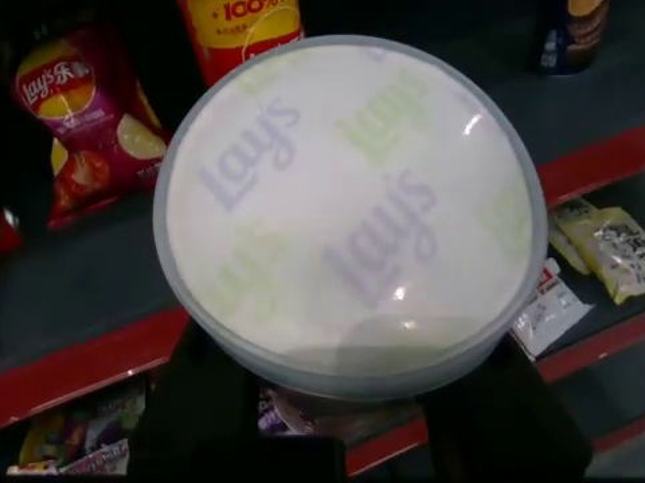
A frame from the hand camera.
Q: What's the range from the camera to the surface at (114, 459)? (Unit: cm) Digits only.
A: 63.7
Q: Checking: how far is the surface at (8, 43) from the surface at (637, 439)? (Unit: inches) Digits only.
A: 55.4
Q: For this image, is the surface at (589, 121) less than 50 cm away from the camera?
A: Yes
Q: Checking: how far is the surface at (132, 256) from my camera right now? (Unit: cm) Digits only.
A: 39.1
